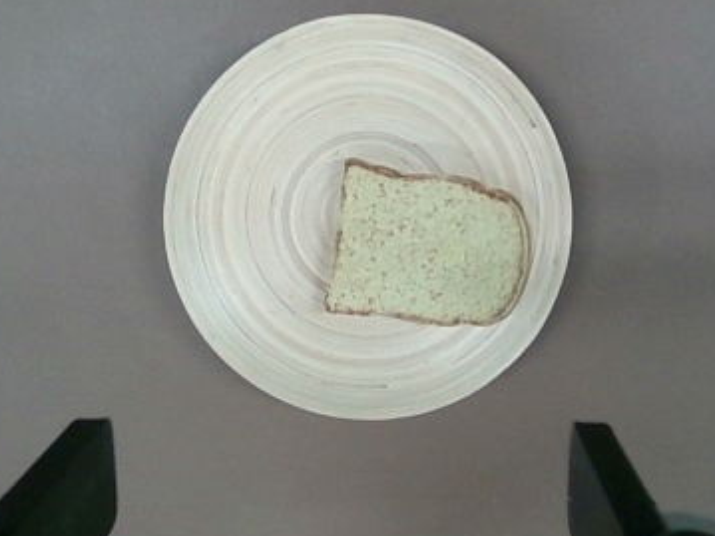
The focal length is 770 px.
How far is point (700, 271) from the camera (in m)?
0.615
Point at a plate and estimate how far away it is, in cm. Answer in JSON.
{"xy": [381, 88], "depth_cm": 58.2}
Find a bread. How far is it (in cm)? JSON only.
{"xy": [431, 246], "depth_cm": 58.1}
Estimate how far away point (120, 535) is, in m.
0.637
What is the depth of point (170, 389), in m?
0.628
